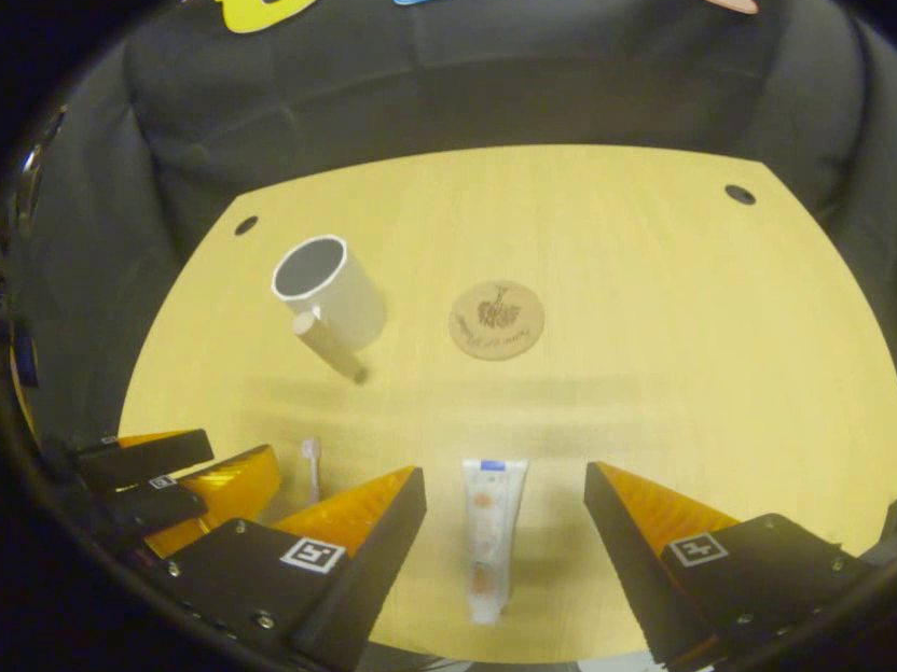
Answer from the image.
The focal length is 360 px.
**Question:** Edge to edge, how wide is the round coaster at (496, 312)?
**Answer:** 5.8 cm.

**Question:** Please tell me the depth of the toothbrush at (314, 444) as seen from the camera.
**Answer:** 19.9 cm.

